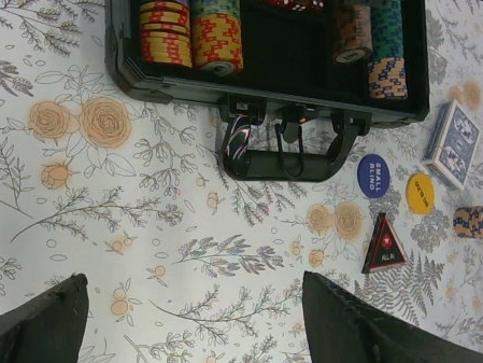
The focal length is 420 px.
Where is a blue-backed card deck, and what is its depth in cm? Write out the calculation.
Location: (449, 153)
Opposite edges: (441, 181), (463, 110)
Apparent size = √((463 - 441)² + (181 - 110)²) = 74 px
Actual size ≈ 9.0 cm
Depth = focal length × actual size / apparent size = 420 × 9.0 / 74 = 51.1 cm
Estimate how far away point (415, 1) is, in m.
0.422
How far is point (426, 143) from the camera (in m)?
0.500
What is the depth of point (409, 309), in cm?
47.7
